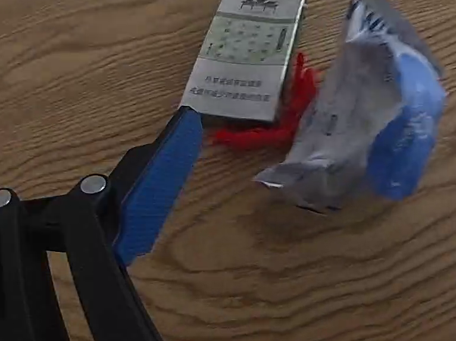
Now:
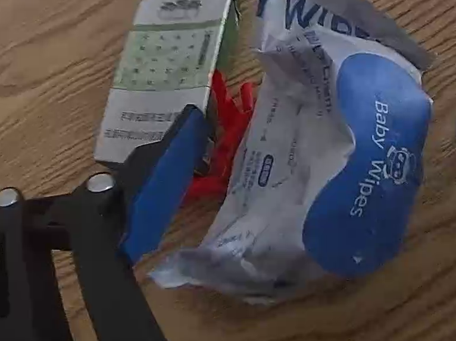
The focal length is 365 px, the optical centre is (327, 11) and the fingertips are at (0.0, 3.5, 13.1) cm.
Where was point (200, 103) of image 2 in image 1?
[277, 78]
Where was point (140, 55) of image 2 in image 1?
[225, 35]
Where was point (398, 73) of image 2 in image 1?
[427, 73]
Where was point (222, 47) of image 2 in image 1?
[296, 39]
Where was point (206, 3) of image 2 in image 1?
[282, 5]
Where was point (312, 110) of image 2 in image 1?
[372, 85]
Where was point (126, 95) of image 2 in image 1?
[211, 63]
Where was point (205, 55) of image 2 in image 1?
[282, 43]
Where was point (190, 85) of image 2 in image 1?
[269, 62]
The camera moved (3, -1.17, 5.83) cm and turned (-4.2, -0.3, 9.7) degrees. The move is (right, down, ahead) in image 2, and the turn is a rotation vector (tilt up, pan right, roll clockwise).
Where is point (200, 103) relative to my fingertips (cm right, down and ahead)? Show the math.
Same point in image 1: (277, 78)
Lens distortion: too large to triangulate
Estimated depth ≈ 13.8 cm
Right of the camera ≈ -5.2 cm
Down from the camera ≈ 3.7 cm
Offset = (right, down, depth) − fingertips = (-5.2, 3.7, 13.8) − (0.0, 3.5, 13.1) = (-5.2, 0.2, 0.7) cm
Would closing now pinch that exact spot? no
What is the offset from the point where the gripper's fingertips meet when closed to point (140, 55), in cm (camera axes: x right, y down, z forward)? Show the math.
Same point in image 1: (225, 35)
Lens distortion: too large to triangulate
Estimated depth ≈ 15.7 cm
Right of the camera ≈ -8.9 cm
Down from the camera ≈ 2.1 cm
Offset = (right, down, depth) − fingertips = (-8.9, 2.1, 15.7) − (0.0, 3.5, 13.1) = (-8.9, -1.4, 2.6) cm
Would closing now pinch that exact spot? no
